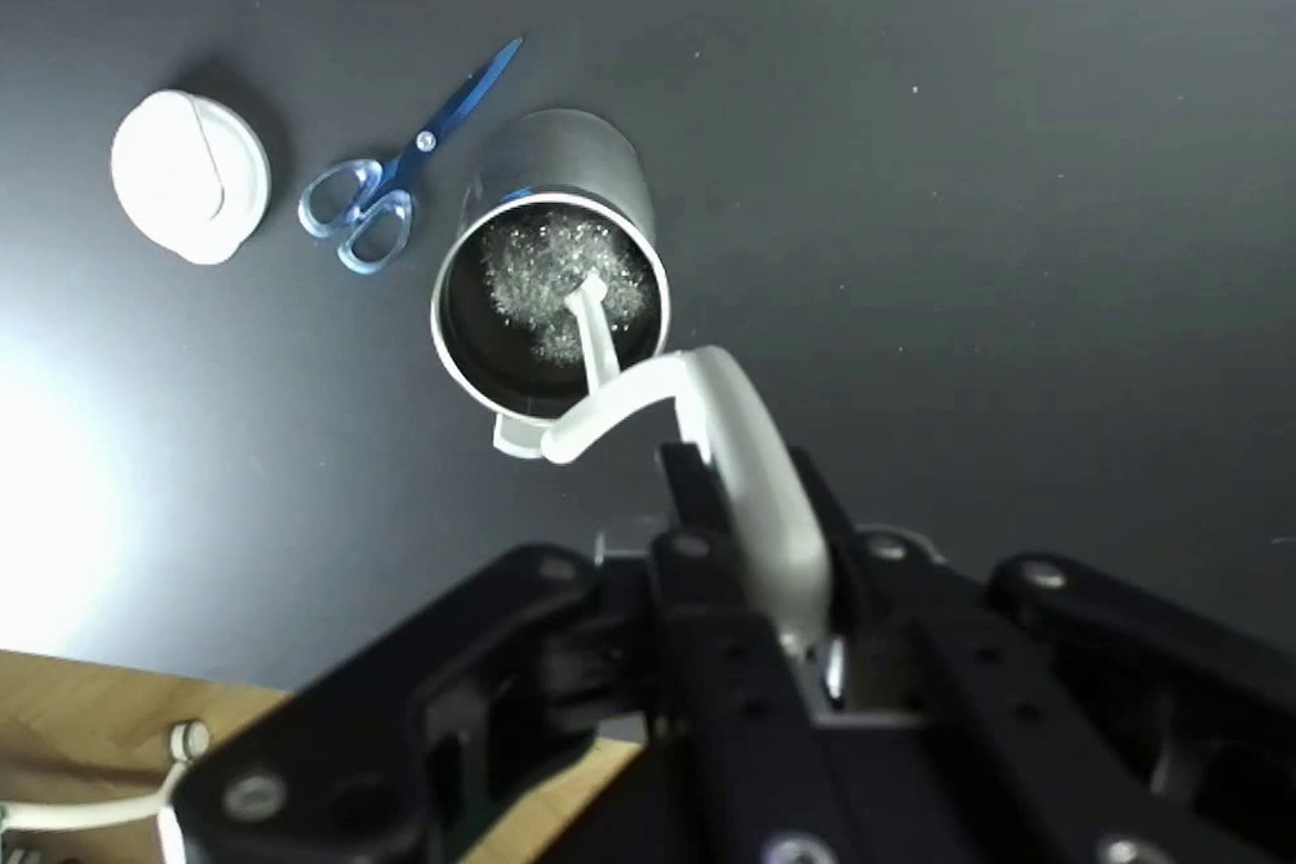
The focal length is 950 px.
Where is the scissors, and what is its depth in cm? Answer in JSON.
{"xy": [381, 200], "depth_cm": 54.7}
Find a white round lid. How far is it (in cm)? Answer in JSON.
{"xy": [191, 164], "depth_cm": 52.9}
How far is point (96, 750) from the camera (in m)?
1.67
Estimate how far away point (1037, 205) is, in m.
0.55
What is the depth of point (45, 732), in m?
1.66
